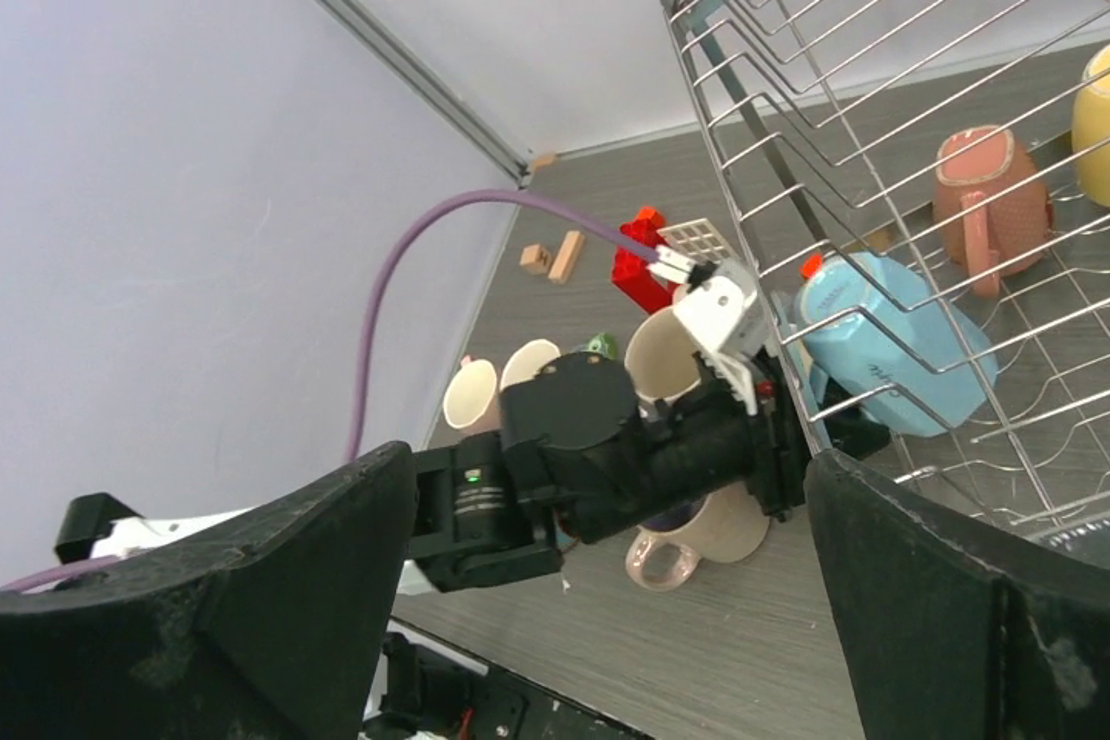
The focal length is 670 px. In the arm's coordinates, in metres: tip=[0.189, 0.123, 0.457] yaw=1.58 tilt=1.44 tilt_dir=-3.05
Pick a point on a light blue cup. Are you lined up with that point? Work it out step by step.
Light blue cup: pixel (854, 353)
Spot straight below the gripper: (969, 675)
Offset right in the image ≈ 0.015 m (as if seen from straight overhead; perspective puts the point's pixel left of the landing spot)
Offset up in the image ≈ 0.140 m
Image right, in the arm's axes = (cos(yaw), sin(yaw)) = (cos(1.58), sin(1.58)) = (-0.009, 1.000)
Image up, in the arm's axes = (-sin(yaw), cos(yaw)) = (-1.000, -0.009)
Move = offset right * image right + offset up * image up = 0.015 * (-0.009, 1.000) + 0.140 * (-1.000, -0.009) = (-0.140, 0.014) m
Goal = tip + move = (0.189, 0.123) + (-0.140, 0.014) = (0.049, 0.137) m
Length of the move = sqrt((-0.140)^2 + 0.014^2) = 0.141 m
Lined up (within 0.02 m)? 0.141 >= 0.02, so no
